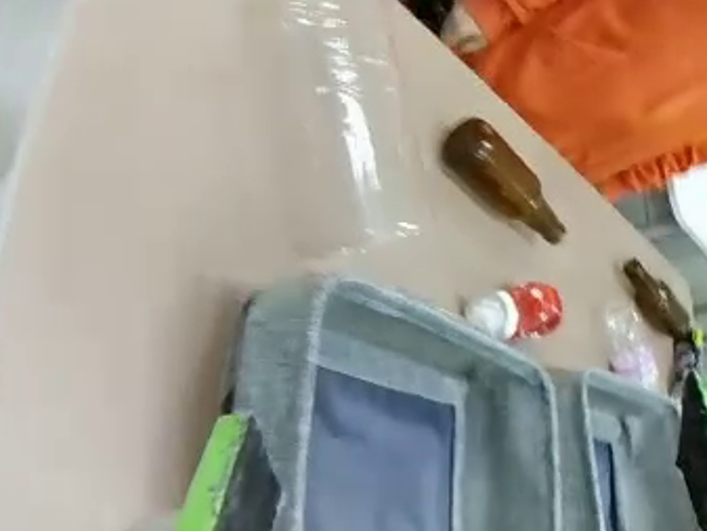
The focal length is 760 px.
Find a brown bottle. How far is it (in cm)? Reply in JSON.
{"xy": [475, 152], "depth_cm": 71.0}
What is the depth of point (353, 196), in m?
0.586
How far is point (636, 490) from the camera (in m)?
0.867
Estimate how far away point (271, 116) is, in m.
0.529
